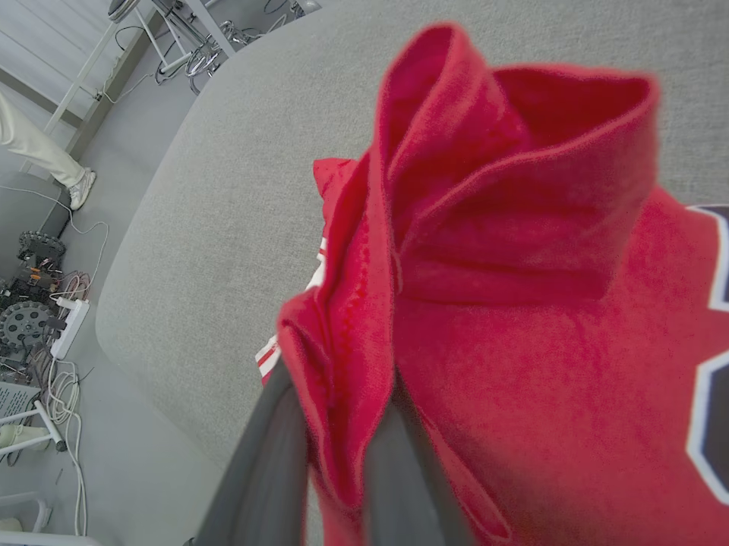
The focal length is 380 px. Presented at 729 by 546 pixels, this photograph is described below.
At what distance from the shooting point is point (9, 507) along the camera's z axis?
1316mm

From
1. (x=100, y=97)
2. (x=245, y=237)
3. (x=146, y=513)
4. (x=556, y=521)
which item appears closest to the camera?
(x=556, y=521)

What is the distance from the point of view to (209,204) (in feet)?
1.260

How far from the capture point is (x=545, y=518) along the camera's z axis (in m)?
0.135

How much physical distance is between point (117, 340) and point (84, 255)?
1780mm

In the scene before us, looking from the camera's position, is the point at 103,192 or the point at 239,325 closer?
the point at 239,325

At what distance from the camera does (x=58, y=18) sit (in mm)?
2145

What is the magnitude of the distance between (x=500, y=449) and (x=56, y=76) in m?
3.304

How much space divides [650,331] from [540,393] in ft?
0.143

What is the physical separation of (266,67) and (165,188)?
20.8 cm

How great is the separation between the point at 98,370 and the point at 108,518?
1.883 feet

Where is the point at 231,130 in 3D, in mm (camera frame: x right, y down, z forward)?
(-156, -168, 423)

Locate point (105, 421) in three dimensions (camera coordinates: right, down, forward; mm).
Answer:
(-952, 551, 1260)

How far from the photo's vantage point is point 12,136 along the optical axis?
168.6 cm

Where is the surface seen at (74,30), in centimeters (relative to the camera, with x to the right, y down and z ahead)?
(-195.5, -165.1, 223.0)

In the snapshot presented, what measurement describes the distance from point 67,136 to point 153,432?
94.73 inches

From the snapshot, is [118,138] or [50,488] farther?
[118,138]

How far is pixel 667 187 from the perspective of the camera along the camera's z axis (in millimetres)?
169

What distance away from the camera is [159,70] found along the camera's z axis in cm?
212.6

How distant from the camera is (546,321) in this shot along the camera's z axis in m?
0.155

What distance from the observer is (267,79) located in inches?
16.68

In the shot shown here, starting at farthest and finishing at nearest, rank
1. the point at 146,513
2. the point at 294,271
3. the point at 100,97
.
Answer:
the point at 100,97 → the point at 146,513 → the point at 294,271

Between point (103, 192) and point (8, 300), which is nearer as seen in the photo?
point (8, 300)
